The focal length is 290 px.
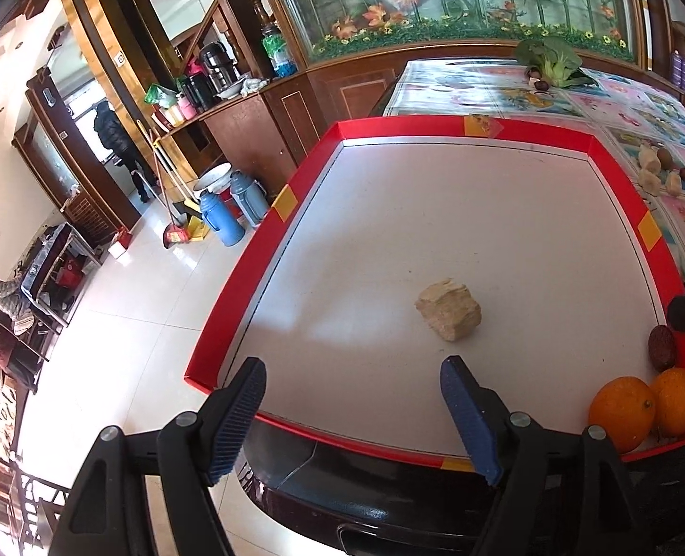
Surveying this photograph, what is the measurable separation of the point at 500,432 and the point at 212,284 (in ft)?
5.067

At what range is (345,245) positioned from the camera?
176 millimetres

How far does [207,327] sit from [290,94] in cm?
137.1

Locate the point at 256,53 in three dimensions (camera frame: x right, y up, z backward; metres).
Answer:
(-0.423, 1.087, -1.043)

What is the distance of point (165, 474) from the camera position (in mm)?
47

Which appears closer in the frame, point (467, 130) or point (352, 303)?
point (352, 303)

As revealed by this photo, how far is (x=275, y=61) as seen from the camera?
1.048 metres

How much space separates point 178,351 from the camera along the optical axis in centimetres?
120.2

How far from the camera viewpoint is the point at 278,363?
0.139 meters

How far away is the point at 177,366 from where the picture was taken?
114.5 cm

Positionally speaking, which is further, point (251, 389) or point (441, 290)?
point (441, 290)

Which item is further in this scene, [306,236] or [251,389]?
[306,236]

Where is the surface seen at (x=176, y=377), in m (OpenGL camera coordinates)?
(-0.756, -0.445, -1.105)

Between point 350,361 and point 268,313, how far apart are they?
0.058 meters

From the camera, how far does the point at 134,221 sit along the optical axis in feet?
8.543

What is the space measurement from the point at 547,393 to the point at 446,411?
0.150ft

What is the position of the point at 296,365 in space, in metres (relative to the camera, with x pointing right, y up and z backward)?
(-0.023, -0.043, -0.136)

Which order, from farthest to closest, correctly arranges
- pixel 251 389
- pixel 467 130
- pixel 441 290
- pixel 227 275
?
pixel 227 275 → pixel 467 130 → pixel 441 290 → pixel 251 389

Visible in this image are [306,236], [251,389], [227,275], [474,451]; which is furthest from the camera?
[227,275]

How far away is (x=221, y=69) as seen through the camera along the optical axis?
119.9cm

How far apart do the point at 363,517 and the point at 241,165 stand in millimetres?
1658

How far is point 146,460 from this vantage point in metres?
0.055

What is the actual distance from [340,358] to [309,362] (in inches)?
0.62
